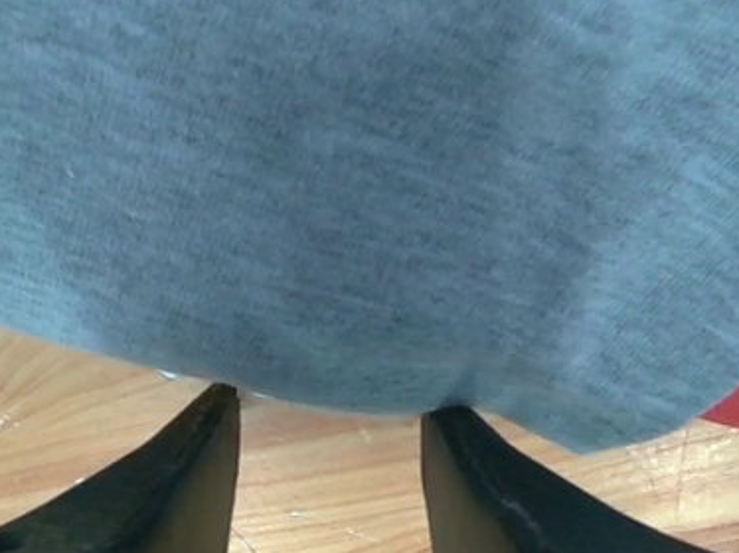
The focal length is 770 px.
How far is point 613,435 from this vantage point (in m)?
0.117

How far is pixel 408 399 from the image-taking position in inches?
4.65

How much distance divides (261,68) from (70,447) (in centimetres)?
11.2

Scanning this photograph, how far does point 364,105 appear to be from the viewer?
81 mm

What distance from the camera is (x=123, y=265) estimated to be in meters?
0.094

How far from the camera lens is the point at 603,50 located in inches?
3.09

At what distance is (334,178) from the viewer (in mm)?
87

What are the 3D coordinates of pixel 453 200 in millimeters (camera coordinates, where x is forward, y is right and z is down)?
(90, 10, -9)

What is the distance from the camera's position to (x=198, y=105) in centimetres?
8.0

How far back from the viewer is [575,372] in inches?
4.22

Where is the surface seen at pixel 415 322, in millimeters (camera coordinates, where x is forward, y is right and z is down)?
(102, 6, 6)

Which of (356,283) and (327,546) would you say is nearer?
(356,283)

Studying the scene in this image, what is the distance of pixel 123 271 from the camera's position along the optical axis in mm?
95

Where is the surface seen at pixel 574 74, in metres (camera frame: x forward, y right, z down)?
(0.080, 0.021, -0.021)

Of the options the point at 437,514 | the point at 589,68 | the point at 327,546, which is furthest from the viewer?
the point at 327,546

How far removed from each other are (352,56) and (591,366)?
5.5 cm

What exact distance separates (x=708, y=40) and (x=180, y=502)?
7.6 cm

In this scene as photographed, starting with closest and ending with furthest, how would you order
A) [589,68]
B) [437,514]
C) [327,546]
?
1. [589,68]
2. [437,514]
3. [327,546]

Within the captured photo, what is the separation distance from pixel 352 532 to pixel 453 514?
0.244 feet

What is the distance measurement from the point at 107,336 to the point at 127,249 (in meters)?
0.018

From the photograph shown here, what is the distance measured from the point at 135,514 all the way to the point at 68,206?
0.119 feet

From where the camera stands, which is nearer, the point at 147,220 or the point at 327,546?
the point at 147,220

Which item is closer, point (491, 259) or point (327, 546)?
point (491, 259)
